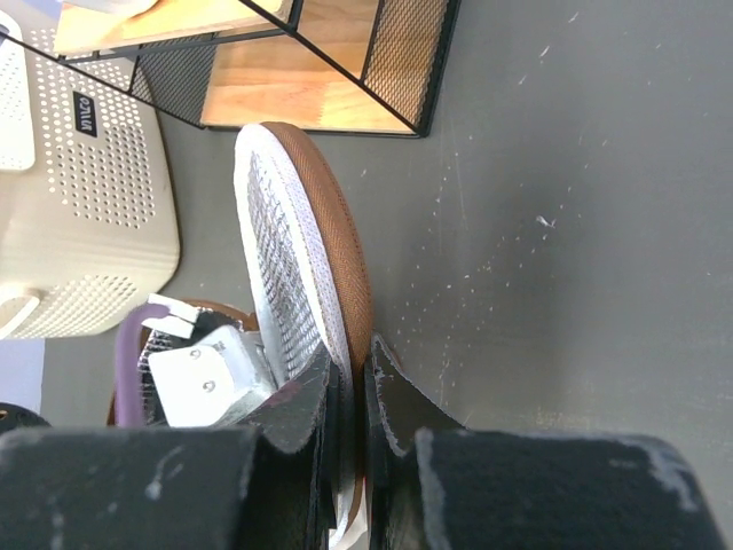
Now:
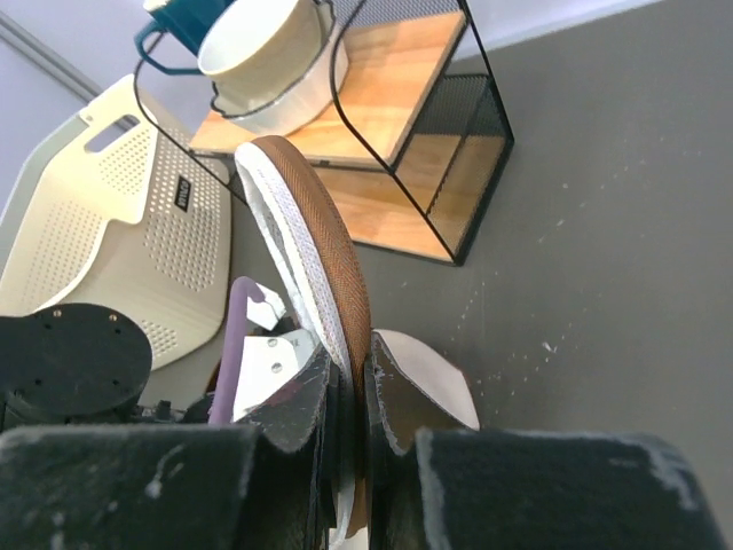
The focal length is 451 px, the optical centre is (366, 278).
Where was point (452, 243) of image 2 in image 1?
[410, 109]
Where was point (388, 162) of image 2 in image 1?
[283, 17]
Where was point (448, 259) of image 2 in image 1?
[408, 131]
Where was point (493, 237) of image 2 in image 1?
[460, 90]
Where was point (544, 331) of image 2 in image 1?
[538, 202]
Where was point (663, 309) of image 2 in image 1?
[690, 147]
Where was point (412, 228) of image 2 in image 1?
[360, 99]
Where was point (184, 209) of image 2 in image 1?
[93, 133]
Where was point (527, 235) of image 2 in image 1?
[503, 78]
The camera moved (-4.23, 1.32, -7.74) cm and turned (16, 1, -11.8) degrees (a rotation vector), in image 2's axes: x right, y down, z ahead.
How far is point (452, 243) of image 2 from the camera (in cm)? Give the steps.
In image 1: (410, 109)
Lens distortion: small
Corrected for the turn = (410, 109) rotated by (-16, -1, 11.8) degrees = (419, 252)
Shift in x = 419 − 452 = -33 px
Pixels from centre = 419 − 366 = 53 px
Depth = (focal length × move right − pixels from centre × move ahead) / shift = (451 × (-4.23) − 53 × (-7.74)) / (-33) = (-1907.73 − (-410.22)) / (-33) = -1497.51 / (-33) = 45.4 cm
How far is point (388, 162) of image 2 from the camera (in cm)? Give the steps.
In image 1: (283, 17)
Lens distortion: small
Corrected for the turn = (283, 17) rotated by (-16, -1, 11.8) degrees = (322, 154)
Shift in x = 322 − 388 = -66 px
Pixels from centre = 322 − 366 = -44 px
Depth = (focal length × move right − pixels from centre × move ahead) / shift = (451 × (-4.23) − (-44) × (-7.74)) / (-66) = (-1907.73 − 340.56) / (-66) = -2248.29 / (-66) = 34.1 cm
